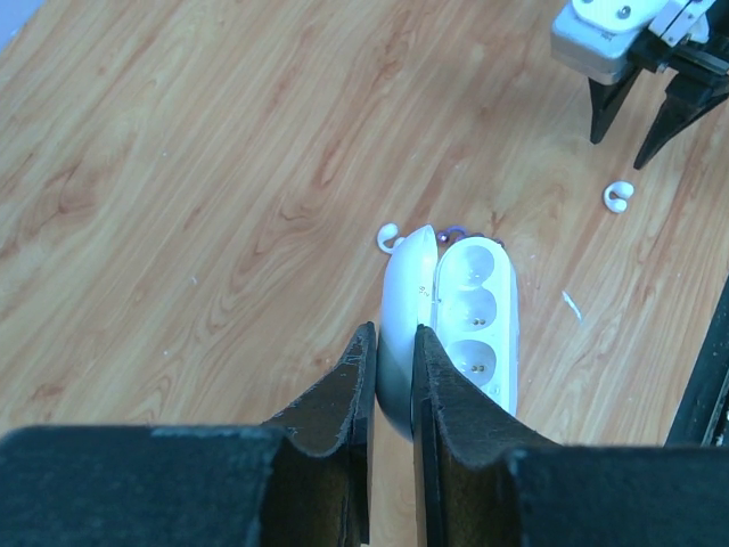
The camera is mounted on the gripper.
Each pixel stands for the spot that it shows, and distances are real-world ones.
[request] Between the spot at pixel (169, 58) and the spot at pixel (701, 171), how far is it? Roughly is fine.
[reply] 519 mm
[request] Determine the distance from the spot at pixel (193, 157) to the spot at pixel (181, 382). Roughly is fine.
[reply] 202 mm
[request] What's the distance from my viewpoint to the spot at pixel (169, 58)? Roughly is fine.
[reply] 494 mm
[request] The spot at pixel (701, 171) — depth? Roughly is fine.
[reply] 434 mm
